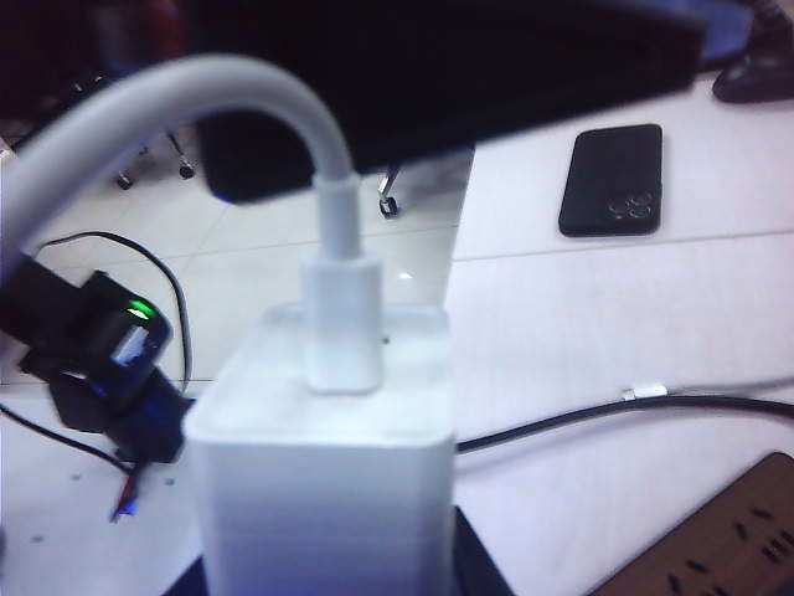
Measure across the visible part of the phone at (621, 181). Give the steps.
Real size ≈ 8.6 cm
Edges: (566, 181), (661, 181)
Size in the image = 661 - 566 = 95 px
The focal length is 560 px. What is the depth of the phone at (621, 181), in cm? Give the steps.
Distance from the camera = focal length · real size / size in the image = 560 · 8.6 / 95 = 50.7 cm
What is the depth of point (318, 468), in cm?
6.7
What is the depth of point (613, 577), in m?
0.280
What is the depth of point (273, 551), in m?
0.072
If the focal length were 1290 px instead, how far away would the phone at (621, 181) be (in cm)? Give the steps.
Distance from the camera = focal length · real size / size in the image = 1290 · 8.6 / 95 = 116.8 cm
